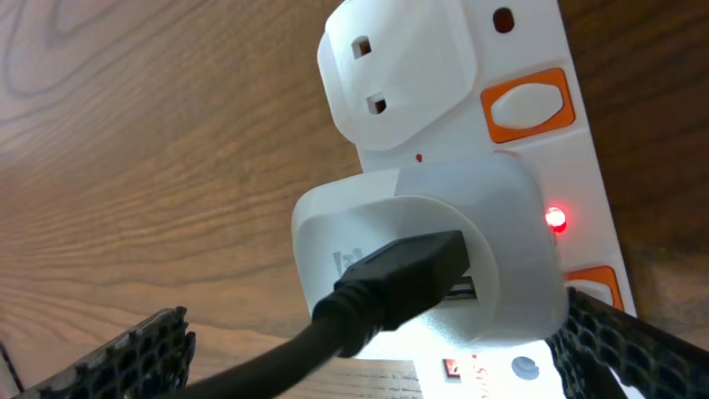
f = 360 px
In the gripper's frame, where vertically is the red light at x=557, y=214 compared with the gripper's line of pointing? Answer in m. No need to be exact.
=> 0.03 m up
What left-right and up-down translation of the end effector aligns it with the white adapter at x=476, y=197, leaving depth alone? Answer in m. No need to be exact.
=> 0.03 m to the right, 0.04 m up
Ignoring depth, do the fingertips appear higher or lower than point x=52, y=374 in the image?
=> Higher
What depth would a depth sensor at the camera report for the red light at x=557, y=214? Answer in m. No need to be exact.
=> Around 0.10 m
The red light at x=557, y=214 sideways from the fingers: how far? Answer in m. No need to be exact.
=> 0.06 m to the right
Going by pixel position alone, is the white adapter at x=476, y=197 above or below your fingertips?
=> Above
